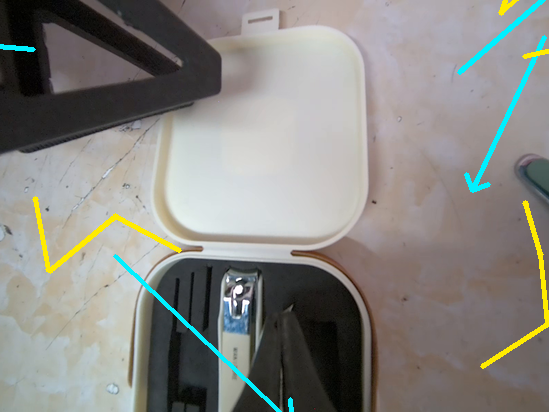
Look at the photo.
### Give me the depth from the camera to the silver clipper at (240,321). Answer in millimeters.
104 millimetres

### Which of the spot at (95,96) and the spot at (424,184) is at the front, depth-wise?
The spot at (95,96)

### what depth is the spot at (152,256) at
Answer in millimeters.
134 millimetres

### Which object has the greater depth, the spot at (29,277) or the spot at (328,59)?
The spot at (29,277)

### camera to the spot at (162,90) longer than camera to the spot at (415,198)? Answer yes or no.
No

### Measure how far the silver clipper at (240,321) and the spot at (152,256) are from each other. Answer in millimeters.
66 millimetres

